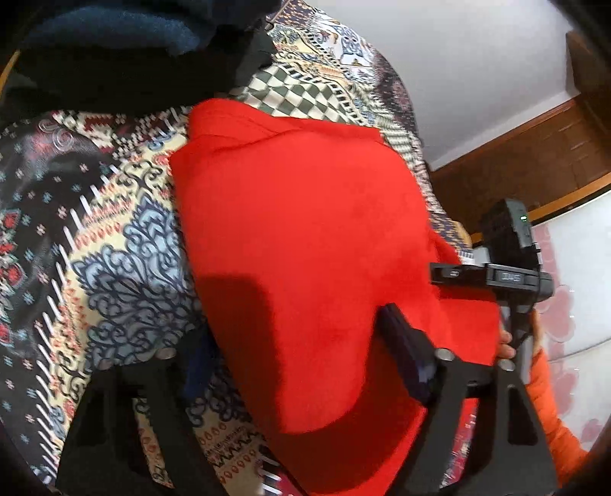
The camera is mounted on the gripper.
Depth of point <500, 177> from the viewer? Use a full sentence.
From the viewpoint of this photo, point <500, 177> is 1334 millimetres away.
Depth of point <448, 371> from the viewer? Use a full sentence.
From the viewpoint of this photo, point <448, 371> is 66 millimetres away.
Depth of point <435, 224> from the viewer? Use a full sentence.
From the viewpoint of this photo, point <435, 224> is 400 millimetres away.
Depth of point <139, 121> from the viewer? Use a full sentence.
From the viewpoint of this photo, point <139, 121> is 122 millimetres away.
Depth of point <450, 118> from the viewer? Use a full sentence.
From the viewpoint of this photo, point <450, 118> is 1372 millimetres away.
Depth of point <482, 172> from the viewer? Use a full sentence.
From the viewpoint of this photo, point <482, 172> is 1479 millimetres away.
